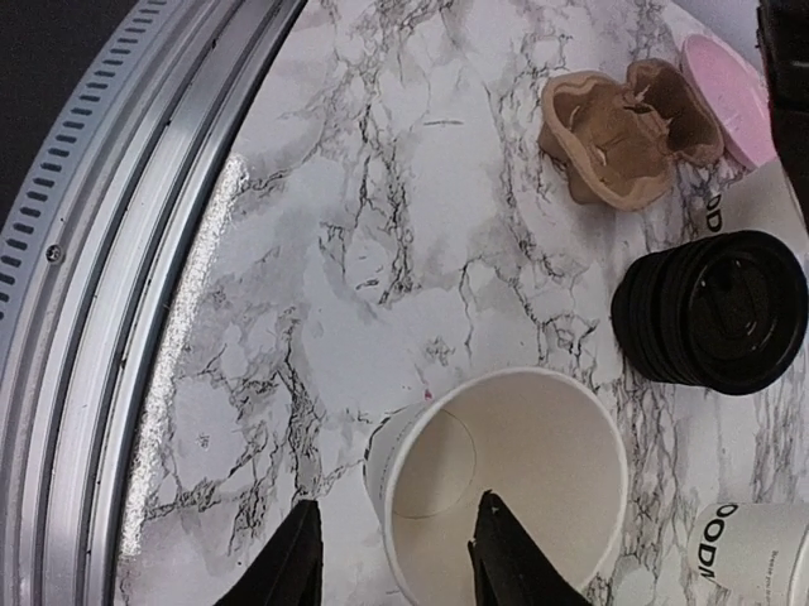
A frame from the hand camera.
If the photo were cut along a vertical line running between the black lid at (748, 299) and the brown pulp cup carrier, which piece would hold the brown pulp cup carrier, the left or right one?
left
Sweeping sideways from the photo's centre, which direction gets you to the edge without ever passing the black lid, right or left?
left
Gripper's trailing side when heading for the brown pulp cup carrier, camera view: left or right?
left
Dragging both straight at the camera, does the brown pulp cup carrier reach it after the black lid?
yes
